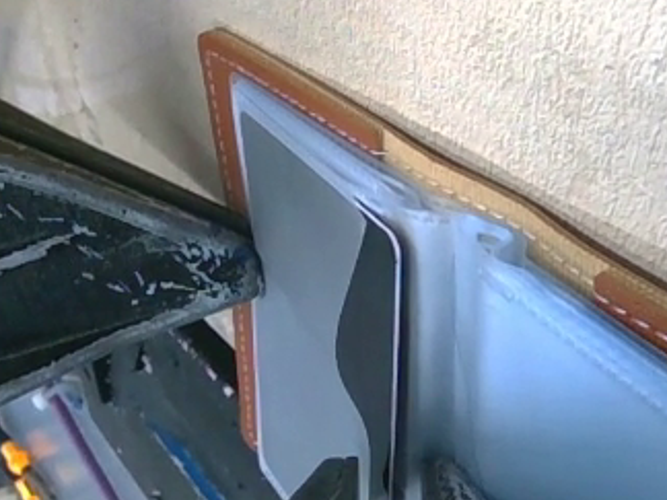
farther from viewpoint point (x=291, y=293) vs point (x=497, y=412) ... point (x=291, y=293)
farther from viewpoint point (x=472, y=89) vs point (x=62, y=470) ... point (x=62, y=470)
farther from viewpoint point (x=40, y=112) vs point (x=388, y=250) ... point (x=40, y=112)
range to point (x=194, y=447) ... 28.7 centimetres
